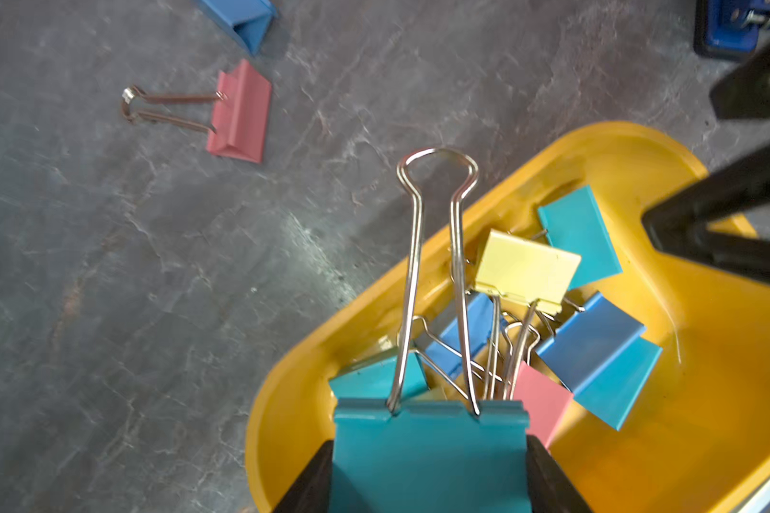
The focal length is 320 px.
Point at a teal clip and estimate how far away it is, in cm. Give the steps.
Position in the image: (572, 217)
Edge pixels: (563, 197), (594, 281)
Size in pixels = √((594 - 563)² + (281 - 197)²) = 90 px
Physical size ≈ 4.9 cm
Distance from the camera = focal length × physical size / size in pixels = 320 × 4.9 / 90 = 17.4 cm
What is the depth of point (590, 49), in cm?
22.1
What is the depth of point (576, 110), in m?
0.218
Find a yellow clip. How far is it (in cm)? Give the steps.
Position in the image: (527, 271)
Edge pixels: (480, 258), (569, 286)
Size in pixels = √((569 - 480)² + (286 - 258)²) = 93 px
Physical size ≈ 4.9 cm
Distance from the camera = focal length × physical size / size in pixels = 320 × 4.9 / 93 = 16.9 cm
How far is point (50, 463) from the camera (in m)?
0.202
